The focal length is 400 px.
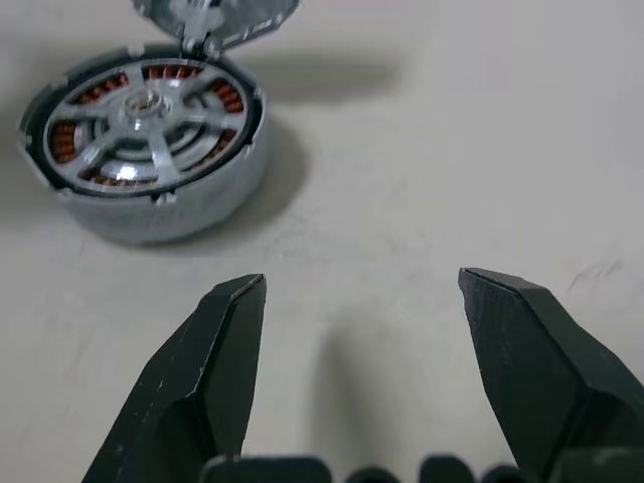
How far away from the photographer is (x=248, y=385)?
0.08 m

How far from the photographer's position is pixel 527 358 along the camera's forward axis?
72 millimetres

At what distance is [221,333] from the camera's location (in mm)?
70

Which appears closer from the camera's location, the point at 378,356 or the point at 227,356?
the point at 227,356

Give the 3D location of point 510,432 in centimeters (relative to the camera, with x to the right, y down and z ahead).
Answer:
(3.8, 3.7, 7.6)

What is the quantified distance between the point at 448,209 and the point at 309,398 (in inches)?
3.71

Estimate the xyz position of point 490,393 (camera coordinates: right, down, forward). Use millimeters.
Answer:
(38, 33, 85)

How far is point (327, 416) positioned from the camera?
120 millimetres

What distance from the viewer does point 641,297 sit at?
14.3cm

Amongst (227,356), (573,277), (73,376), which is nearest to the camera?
(227,356)

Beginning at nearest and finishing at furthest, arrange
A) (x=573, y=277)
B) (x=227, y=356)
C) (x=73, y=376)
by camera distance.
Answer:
(x=227, y=356) → (x=73, y=376) → (x=573, y=277)

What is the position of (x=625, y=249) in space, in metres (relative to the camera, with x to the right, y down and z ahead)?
(0.121, 0.002, 0.153)

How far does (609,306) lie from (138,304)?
16.7 cm

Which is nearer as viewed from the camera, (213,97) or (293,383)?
(293,383)

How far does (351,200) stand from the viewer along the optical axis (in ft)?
0.55

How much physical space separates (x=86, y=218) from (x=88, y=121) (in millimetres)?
42

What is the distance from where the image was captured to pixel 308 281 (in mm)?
146

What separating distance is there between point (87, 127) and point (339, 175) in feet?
0.34

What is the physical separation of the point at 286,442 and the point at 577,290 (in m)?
0.12

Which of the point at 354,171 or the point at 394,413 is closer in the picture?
the point at 394,413

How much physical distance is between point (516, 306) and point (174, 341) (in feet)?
0.21

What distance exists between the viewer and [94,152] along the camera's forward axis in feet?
0.47

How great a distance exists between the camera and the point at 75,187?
13.5 centimetres
